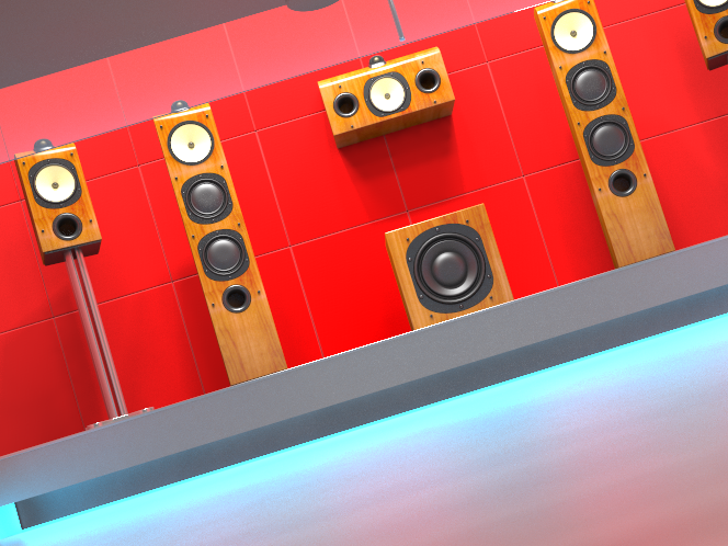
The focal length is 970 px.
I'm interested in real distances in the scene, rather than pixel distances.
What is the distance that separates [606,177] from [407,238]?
759 mm

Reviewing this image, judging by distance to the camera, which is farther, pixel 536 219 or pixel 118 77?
pixel 536 219

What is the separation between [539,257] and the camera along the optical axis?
3.95 m

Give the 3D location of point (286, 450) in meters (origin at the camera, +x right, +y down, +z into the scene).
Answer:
(-0.26, 0.59, 3.23)

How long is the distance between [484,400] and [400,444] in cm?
64

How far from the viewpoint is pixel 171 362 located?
156 inches

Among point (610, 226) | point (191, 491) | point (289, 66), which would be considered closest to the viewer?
point (289, 66)

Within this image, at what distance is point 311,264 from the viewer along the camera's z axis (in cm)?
397

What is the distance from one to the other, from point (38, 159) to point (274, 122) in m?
0.98

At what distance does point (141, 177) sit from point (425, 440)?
95.0 inches

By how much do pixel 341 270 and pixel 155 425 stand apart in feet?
3.69

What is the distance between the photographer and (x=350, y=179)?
400cm

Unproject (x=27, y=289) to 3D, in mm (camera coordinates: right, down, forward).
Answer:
(-1361, 70, 4001)

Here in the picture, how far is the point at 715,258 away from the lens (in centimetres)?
314

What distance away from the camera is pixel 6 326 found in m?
3.99

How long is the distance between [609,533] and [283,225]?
3339 millimetres

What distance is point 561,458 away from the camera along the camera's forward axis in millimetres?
1158

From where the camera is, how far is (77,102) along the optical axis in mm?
888

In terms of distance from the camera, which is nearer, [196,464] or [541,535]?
[541,535]

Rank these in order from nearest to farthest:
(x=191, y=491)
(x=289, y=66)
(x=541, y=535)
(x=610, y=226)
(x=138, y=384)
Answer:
(x=541, y=535), (x=289, y=66), (x=191, y=491), (x=610, y=226), (x=138, y=384)

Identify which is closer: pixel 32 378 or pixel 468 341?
pixel 468 341

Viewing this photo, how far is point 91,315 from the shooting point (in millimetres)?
3546

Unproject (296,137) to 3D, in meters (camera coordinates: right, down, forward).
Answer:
(-0.28, -0.56, 4.03)
